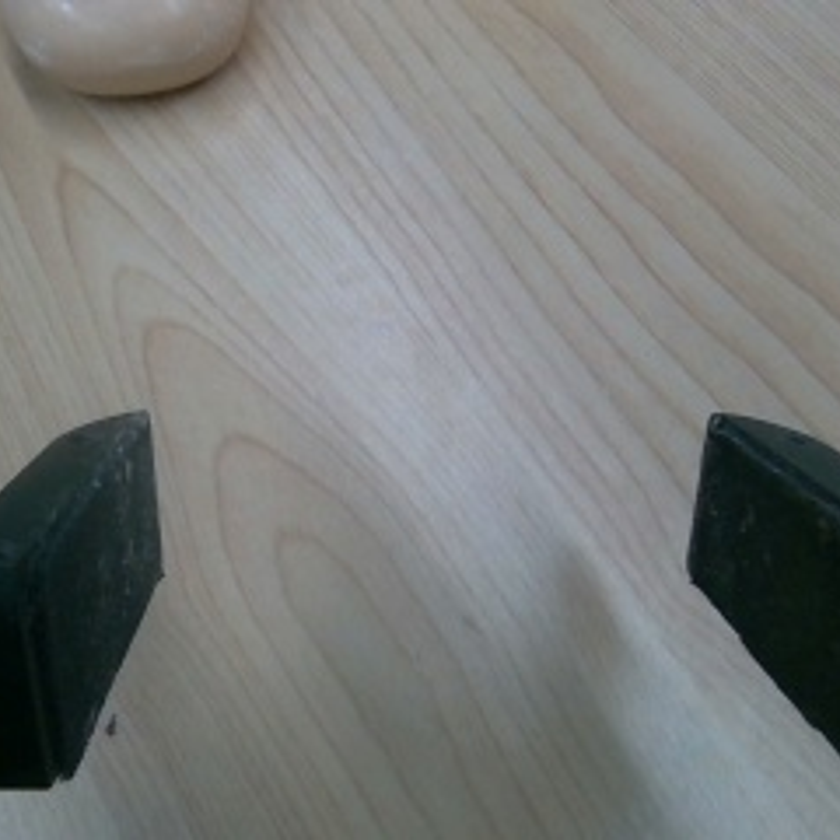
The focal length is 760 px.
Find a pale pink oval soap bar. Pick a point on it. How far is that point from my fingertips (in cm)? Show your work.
Where the fingertips would meet: at (426, 463), depth ≈ 11.2 cm
Pale pink oval soap bar: at (117, 47), depth ≈ 16.1 cm
Forward = object depth − fingertip depth = 16.1 − 11.2 = 4.9 cm
Right of the fingertips ≈ -6.2 cm
Down from the fingertips ≈ -8.6 cm
Distance = √(forward² + right² + down²) = √(4.9² + (-6.2)² + (-8.6)²) = 11.7 cm
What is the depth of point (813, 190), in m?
0.16
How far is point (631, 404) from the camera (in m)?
0.14
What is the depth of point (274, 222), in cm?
16.1
